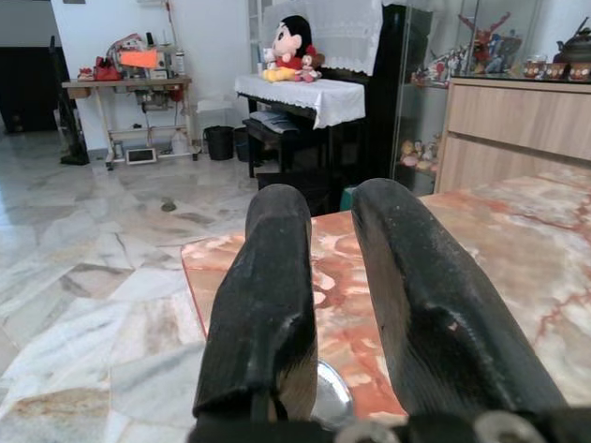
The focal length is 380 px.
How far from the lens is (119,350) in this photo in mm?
1343

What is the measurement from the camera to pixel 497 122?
111.8 centimetres

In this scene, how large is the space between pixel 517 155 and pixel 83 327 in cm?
162.2

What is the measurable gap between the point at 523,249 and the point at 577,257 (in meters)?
0.063

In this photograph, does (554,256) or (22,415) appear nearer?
(554,256)

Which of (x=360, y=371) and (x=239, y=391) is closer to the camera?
(x=239, y=391)

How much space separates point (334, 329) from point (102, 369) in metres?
1.204

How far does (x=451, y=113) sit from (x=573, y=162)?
0.424m

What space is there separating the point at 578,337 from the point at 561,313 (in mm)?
36

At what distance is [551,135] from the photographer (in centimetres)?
98.4

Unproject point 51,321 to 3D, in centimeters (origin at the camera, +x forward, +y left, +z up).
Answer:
(148.6, 96.8, -39.7)

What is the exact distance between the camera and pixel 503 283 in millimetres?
430

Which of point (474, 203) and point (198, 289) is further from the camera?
point (474, 203)

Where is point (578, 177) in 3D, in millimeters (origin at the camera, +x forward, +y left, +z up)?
(797, -601, 94)

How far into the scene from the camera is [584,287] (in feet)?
1.397

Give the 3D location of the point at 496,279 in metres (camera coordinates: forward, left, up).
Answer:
(0.438, -0.234, -0.068)

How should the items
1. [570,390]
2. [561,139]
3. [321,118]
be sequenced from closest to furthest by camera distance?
[570,390] < [561,139] < [321,118]

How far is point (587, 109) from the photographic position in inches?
35.39

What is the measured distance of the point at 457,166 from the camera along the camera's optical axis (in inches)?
50.85

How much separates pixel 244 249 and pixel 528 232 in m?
0.594

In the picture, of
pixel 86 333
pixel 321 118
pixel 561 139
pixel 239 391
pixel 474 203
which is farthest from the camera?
pixel 321 118

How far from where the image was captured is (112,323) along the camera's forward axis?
147.3cm

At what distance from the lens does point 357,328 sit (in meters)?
0.359
